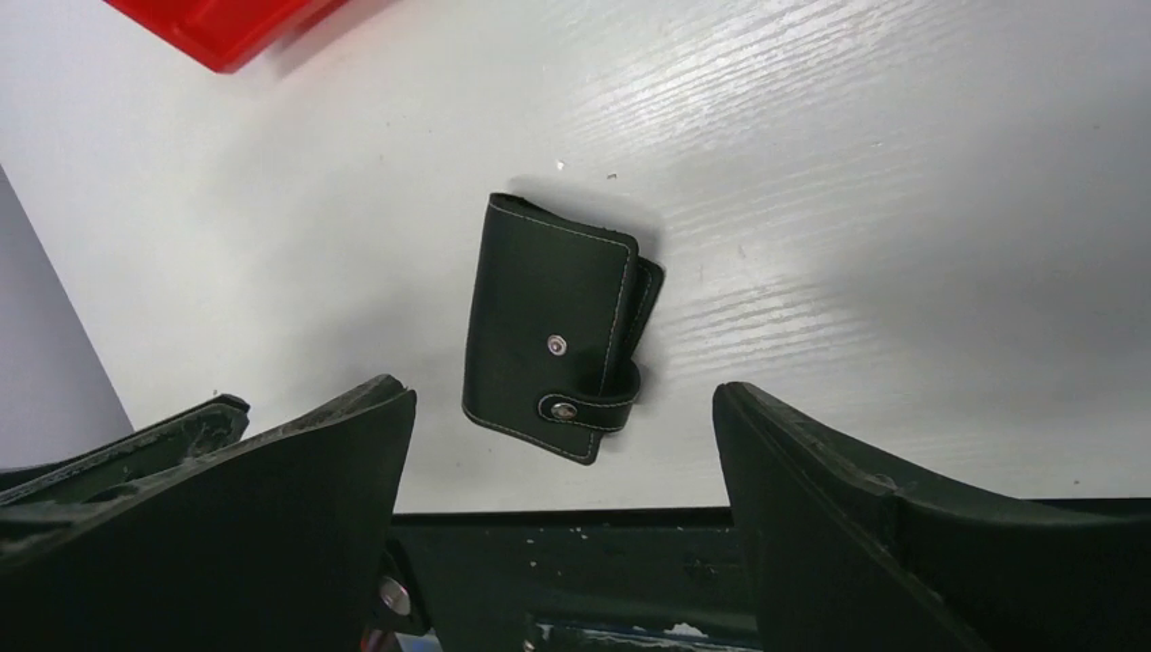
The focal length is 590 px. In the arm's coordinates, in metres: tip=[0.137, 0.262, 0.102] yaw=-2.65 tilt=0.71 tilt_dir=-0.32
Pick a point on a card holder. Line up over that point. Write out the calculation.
Card holder: pixel (550, 347)
Where the gripper would land: (691, 292)
Gap right in the image ≈ -0.052 m
Gap up in the image ≈ -0.027 m
Image right, in the arm's axes = (cos(yaw), sin(yaw)) = (cos(-2.65), sin(-2.65)) = (-0.882, -0.472)
Image up, in the arm's axes = (-sin(yaw), cos(yaw)) = (0.472, -0.882)
Move = gap right × image right + gap up × image up = -0.052 × (-0.882, -0.472) + (-0.027) × (0.472, -0.882) = (0.033, 0.048) m
New position = tip + move = (0.137, 0.262) + (0.033, 0.048) = (0.170, 0.310) m
Length of the move = √(0.033² + 0.048²) = 0.058 m
Lined up before moving (within 0.02 m)? 0.058 ≥ 0.02, so no
